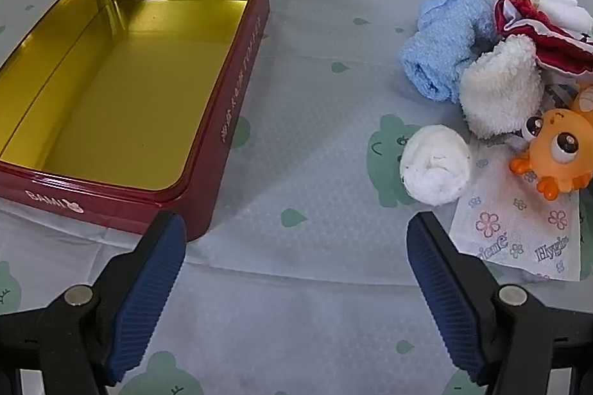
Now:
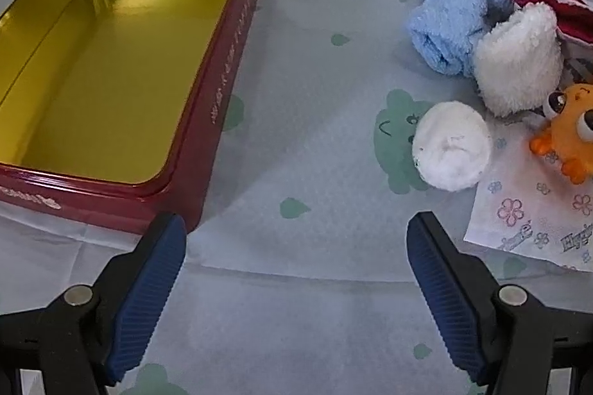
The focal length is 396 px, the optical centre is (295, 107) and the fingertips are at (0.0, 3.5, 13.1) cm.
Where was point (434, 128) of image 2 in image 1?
[419, 149]
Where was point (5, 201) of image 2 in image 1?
[29, 205]
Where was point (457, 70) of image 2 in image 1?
[446, 97]
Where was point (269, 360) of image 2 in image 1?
[268, 351]
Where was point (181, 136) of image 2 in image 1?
[196, 150]
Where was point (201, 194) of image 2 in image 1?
[211, 203]
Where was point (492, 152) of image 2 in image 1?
[472, 171]
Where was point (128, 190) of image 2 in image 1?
[148, 196]
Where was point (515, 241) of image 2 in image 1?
[492, 251]
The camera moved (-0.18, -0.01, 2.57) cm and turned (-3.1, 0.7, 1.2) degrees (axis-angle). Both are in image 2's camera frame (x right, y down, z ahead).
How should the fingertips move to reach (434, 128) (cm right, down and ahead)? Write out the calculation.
In image 1: (419, 149)
Lens distortion: small
With the camera's turn undone = (419, 149) rotated by (3.1, -0.7, -1.2) degrees = (414, 125)
Disparity in x = 414 - 434 = -20 px
Pixels from centre = 414 - 295 = 119 px
Depth = (focal length * move right - pixels from centre * move ahead) / disparity = (396 * (-0.18) - 119 * 2.57) / (-20) = (-71.28 - 305.83) / (-20) = -377.11 / (-20) = 18.9 cm
Right of the camera ≈ 7.0 cm
Down from the camera ≈ 1.0 cm
From the fingertips = (right, down, depth) - fingertips = (7.0, 1.0, 18.9) - (0.0, 3.5, 13.1) = (7.0, -2.5, 5.8) cm
Between the fingers? no
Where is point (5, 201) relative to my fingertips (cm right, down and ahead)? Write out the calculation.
In image 1: (29, 205)
Lens distortion: too large to triangulate
Depth by eye ≈ 18.5 cm
Right of the camera ≈ -17.4 cm
Down from the camera ≈ 5.6 cm
From the fingertips = (right, down, depth) - fingertips = (-17.4, 5.6, 18.5) - (0.0, 3.5, 13.1) = (-17.4, 2.1, 5.4) cm
Between the fingers? no
